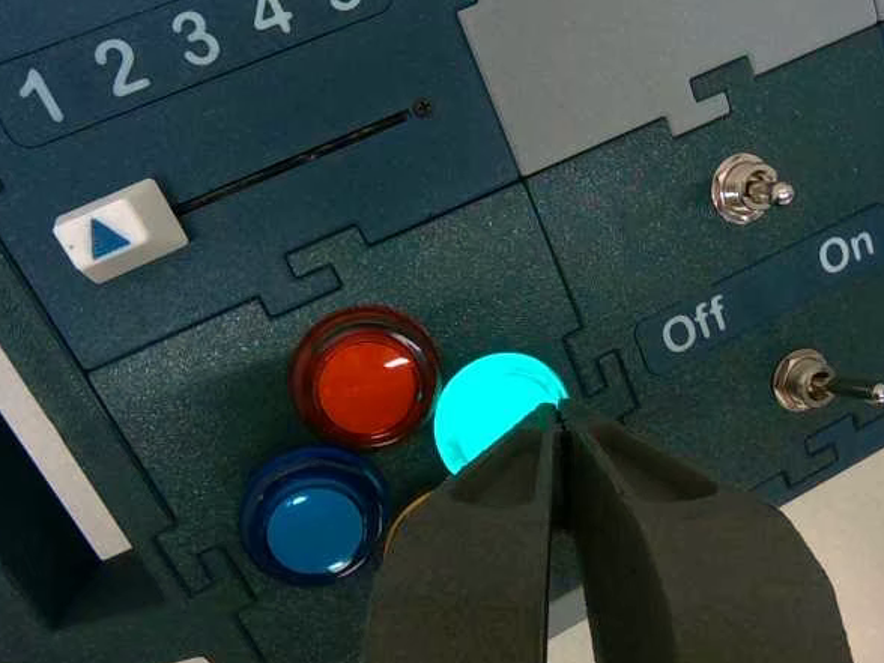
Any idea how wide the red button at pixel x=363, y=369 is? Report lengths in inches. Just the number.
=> 1.2
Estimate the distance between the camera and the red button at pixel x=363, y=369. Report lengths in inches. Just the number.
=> 5.4
